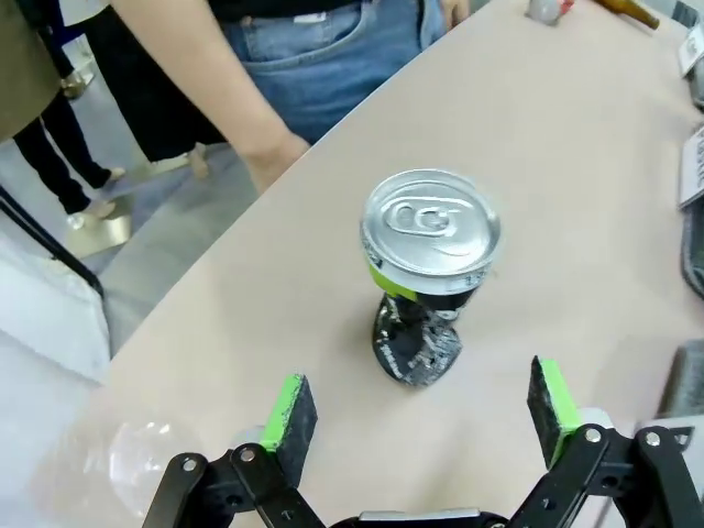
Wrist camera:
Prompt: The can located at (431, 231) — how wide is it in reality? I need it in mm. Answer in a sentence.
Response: The can located at (431, 231) has a width of 42 millimeters.

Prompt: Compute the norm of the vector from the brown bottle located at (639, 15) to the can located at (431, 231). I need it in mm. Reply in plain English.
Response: Straight-line distance, the brown bottle located at (639, 15) to the can located at (431, 231): 712 millimeters.

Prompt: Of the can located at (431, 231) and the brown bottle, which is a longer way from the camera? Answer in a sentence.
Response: Between the brown bottle and the can located at (431, 231), the one that lies farther from the camera is the brown bottle.

